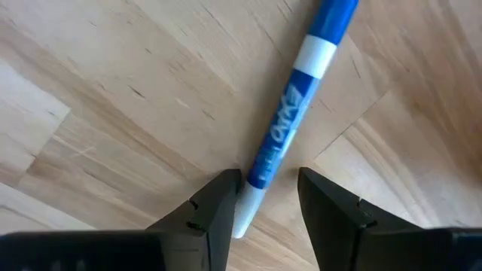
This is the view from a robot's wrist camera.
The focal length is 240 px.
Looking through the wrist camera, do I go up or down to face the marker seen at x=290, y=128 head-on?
Up
